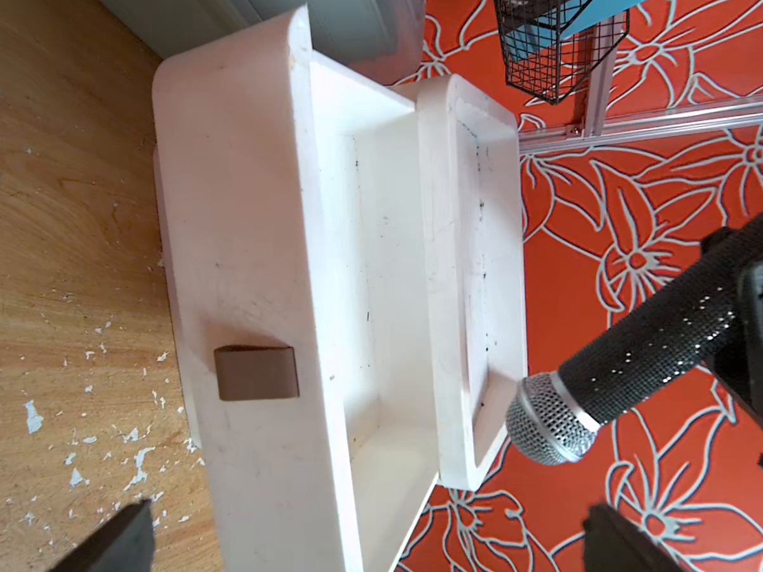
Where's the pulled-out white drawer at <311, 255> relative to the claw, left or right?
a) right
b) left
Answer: b) left
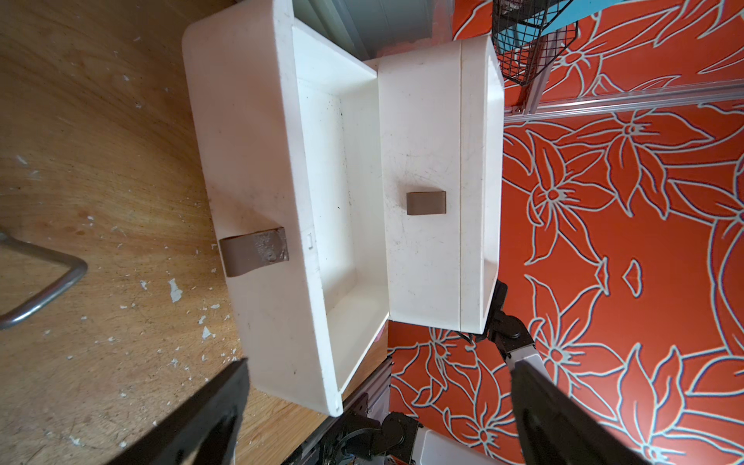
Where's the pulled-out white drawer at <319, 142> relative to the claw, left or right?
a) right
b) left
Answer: b) left
